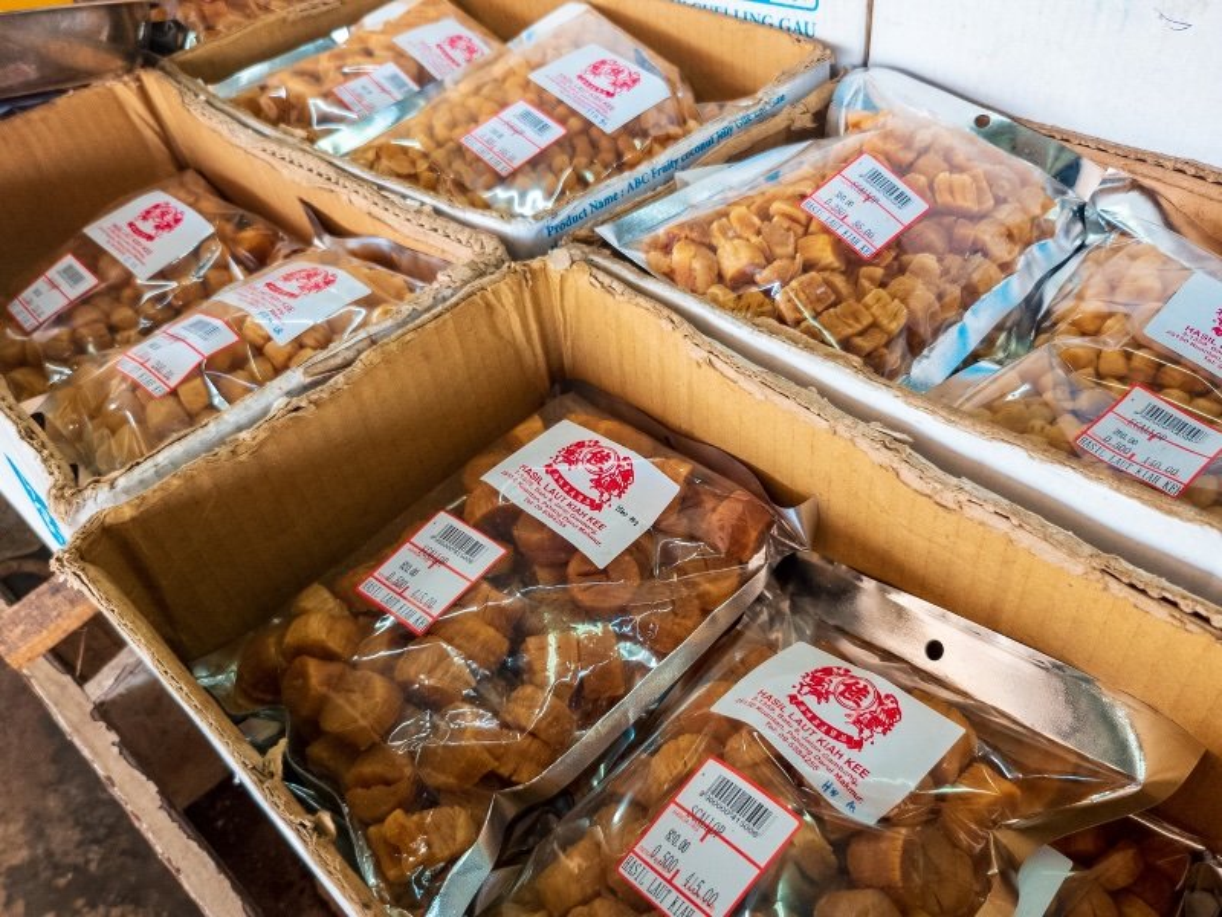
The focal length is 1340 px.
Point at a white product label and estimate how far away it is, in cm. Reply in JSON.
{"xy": [842, 729], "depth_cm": 48.5}
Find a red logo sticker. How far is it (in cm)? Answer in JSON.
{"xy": [851, 700], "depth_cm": 49.2}
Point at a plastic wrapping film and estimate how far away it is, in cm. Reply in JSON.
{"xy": [868, 239], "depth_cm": 61.0}
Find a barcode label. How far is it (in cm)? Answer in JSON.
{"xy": [431, 570], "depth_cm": 53.8}
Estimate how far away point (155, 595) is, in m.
0.546
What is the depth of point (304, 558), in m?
0.595
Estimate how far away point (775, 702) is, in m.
0.494
